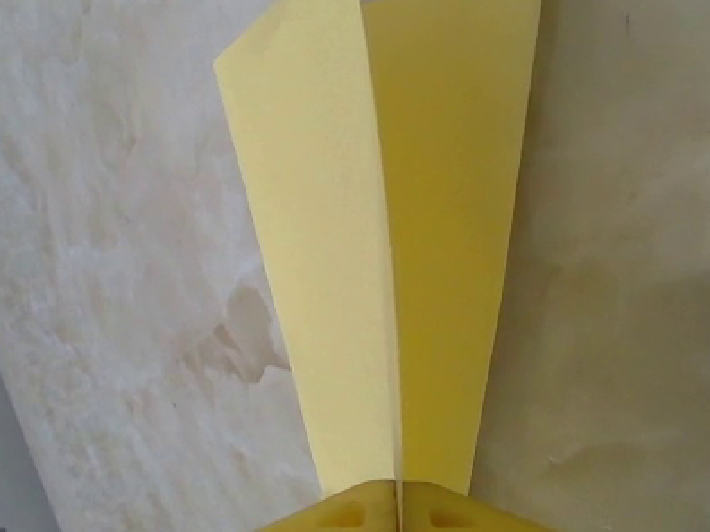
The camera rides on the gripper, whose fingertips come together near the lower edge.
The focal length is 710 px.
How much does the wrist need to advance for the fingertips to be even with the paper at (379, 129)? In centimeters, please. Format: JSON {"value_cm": 4.6}
